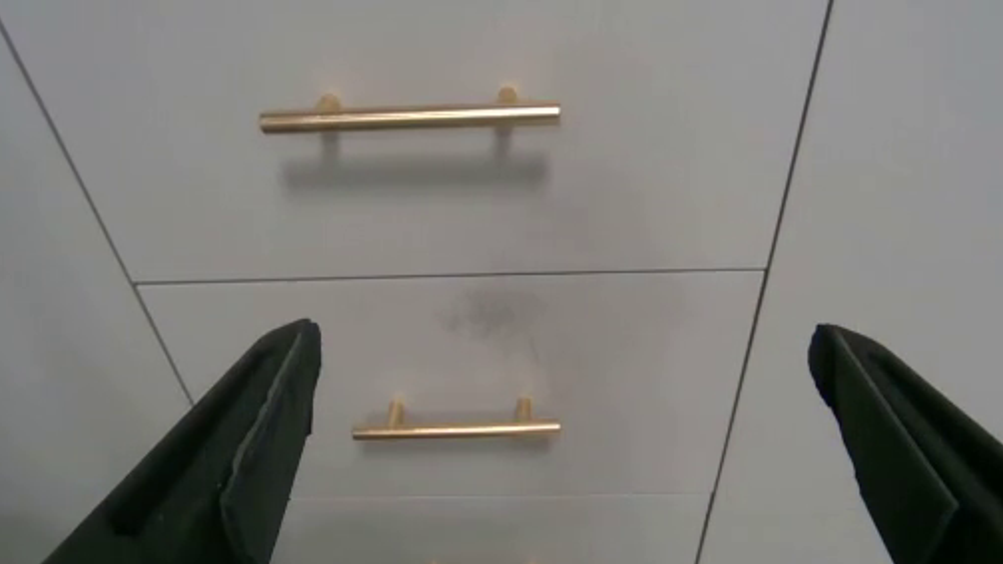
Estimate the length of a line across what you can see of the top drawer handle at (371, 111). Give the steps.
Physical span ≈ 15.3 cm
Endpoints: (261, 115), (558, 106)
Apparent span = sqrt((558 - 261)^2 + (115 - 106)^2) = 297 px
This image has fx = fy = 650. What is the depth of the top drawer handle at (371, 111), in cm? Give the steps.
Depth = focal length * physical span / apparent span = 650 * 15.3 / 297 = 33.5 cm
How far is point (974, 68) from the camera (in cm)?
34.1
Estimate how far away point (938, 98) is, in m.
0.35
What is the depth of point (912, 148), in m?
0.37
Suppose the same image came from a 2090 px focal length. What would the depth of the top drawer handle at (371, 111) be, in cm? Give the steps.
Depth = focal length * physical span / apparent span = 2090 * 15.3 / 297 = 107.7 cm
